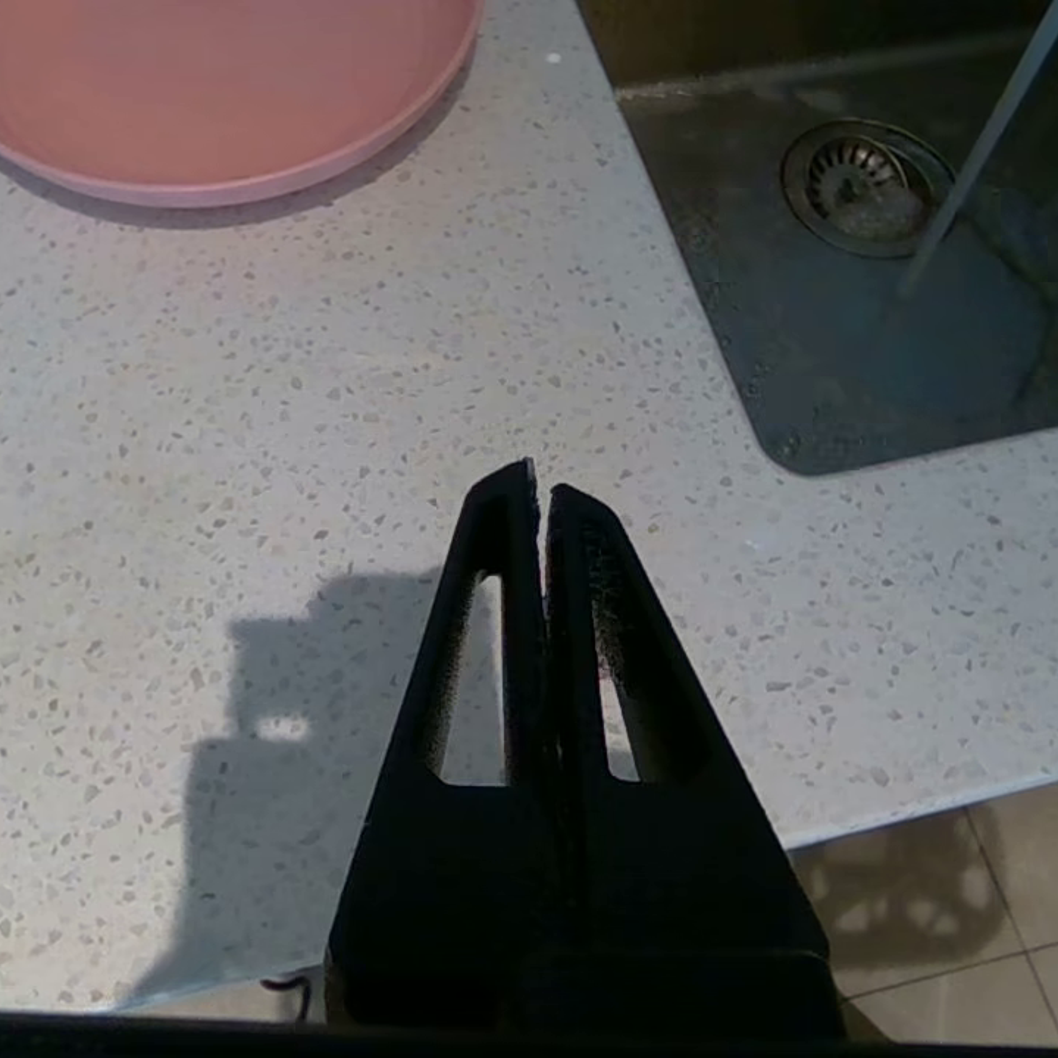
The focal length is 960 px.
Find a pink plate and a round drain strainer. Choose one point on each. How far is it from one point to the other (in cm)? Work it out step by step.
Pink plate: pixel (159, 100), depth ~ 34.7 cm
Round drain strainer: pixel (864, 178), depth ~ 64.2 cm
Offset in the image plane ~ 39.9 cm
Depth offset = 64.2 - 34.7 = 29.5 cm
Distance = sqrt(offset in the image plane**2 + depth offset**2) = sqrt(39.9**2 + 29.5**2) = 49.6 cm
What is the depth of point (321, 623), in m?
0.269
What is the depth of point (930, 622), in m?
0.273
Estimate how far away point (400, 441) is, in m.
0.292
